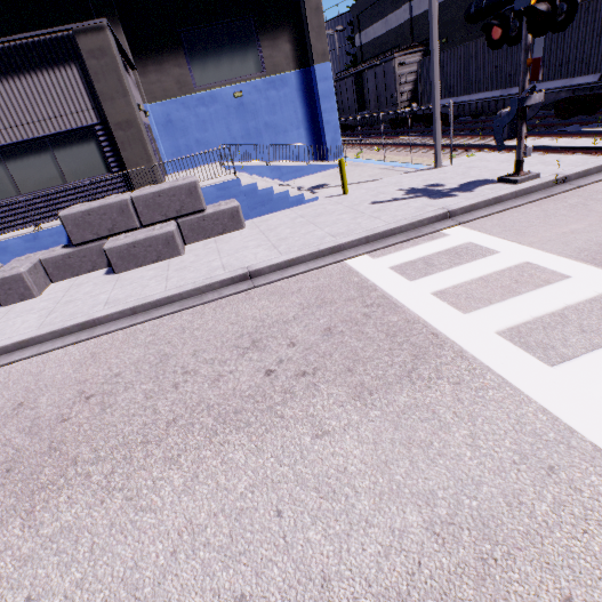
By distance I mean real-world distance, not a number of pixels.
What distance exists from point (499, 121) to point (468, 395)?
843 cm

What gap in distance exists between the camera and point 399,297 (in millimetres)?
6247

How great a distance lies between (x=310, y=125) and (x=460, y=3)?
1384 cm

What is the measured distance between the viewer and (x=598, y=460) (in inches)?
126

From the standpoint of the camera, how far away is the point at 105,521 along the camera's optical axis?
11.5ft

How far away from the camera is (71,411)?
16.9ft

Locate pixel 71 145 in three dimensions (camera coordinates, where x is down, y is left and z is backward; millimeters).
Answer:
(-5094, 7540, -11567)

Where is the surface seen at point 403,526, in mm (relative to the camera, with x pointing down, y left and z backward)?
(1802, -816, -2990)

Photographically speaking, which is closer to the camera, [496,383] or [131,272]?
[496,383]

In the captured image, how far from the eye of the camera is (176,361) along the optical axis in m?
5.82

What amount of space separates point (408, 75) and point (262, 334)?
25718 mm

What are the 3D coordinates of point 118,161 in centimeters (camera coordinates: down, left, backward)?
(-472, 620, -1203)

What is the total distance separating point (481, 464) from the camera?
334cm

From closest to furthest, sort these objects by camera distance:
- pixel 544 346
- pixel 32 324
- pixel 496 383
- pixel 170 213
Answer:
pixel 496 383 → pixel 544 346 → pixel 32 324 → pixel 170 213

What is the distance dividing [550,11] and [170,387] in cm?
1025

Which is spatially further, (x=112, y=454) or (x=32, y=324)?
(x=32, y=324)

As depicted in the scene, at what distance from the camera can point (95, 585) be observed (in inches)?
117

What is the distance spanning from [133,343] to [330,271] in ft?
13.7

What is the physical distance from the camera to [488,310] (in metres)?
5.42

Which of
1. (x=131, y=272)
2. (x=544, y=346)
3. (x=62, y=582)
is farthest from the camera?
(x=131, y=272)

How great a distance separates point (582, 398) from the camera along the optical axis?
12.4ft

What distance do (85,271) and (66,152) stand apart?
433cm

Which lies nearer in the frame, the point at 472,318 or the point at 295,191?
the point at 472,318
